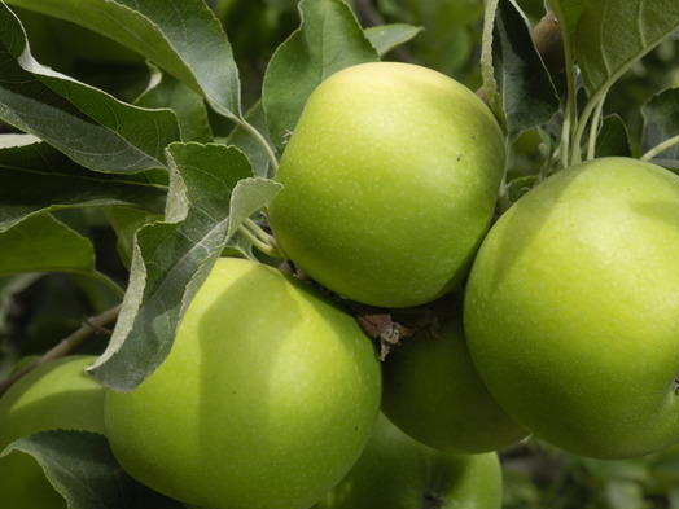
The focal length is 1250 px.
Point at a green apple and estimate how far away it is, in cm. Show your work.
Position in the image: (612, 308)
Edge pixels: (550, 443), (671, 174)
Span in pixels = sqrt((671 - 550)**2 + (443 - 174)**2) = 295 px
Real span ~ 7.3 cm
Depth = focal length * real span / span in pixels = 1250 * 7.3 / 295 = 30.9 cm
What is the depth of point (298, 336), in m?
0.318
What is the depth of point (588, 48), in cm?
33.1
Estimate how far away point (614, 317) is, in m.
0.301
